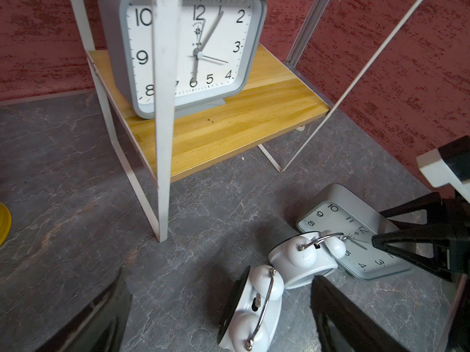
**Slicing the image top to bottom at a point between the grey clock at 337,211 and the grey casing at 116,39, would the grey clock at 337,211 be in the left or right half?**
right

**If this were one lens of a stereo pair, which would show the smaller disparity between left and right images: the grey clock at 337,211 or the grey casing at 116,39?**
the grey clock

**If a radar at the camera scanned the scene, which of the grey casing at 116,39 or the grey clock at 337,211 would give the longer echo delay?**
the grey clock

**Would sliding the grey casing at 116,39 rightward in the image start closing the horizontal gap to the grey clock at 337,211?**
yes

